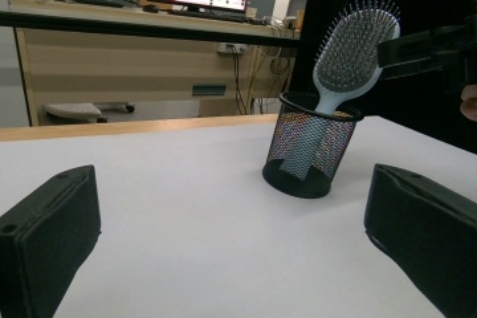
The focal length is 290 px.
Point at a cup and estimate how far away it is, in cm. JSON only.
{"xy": [312, 135], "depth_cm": 29.2}
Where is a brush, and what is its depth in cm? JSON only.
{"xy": [347, 70], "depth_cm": 31.9}
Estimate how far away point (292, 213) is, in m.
0.292
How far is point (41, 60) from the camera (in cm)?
120.4
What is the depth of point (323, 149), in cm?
29.5
